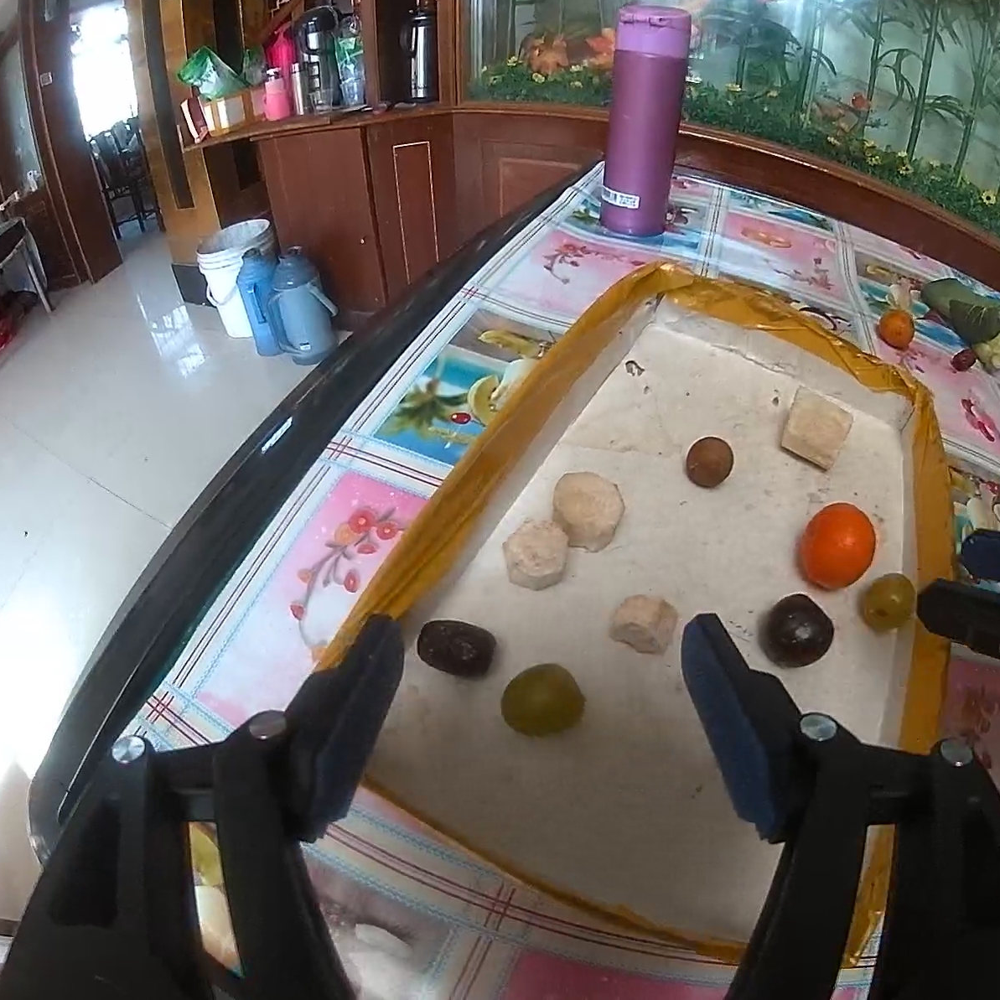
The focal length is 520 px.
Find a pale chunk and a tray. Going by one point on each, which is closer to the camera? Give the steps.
Pale chunk: pixel (588, 502), depth: about 20.1 cm
Tray: pixel (615, 812), depth: about 14.0 cm
Depths: 14.0 < 20.1
Answer: tray
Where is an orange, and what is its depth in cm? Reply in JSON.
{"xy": [834, 544], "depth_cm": 17.8}
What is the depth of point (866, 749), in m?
0.06
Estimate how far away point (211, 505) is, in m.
0.21
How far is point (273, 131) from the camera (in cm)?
106.7
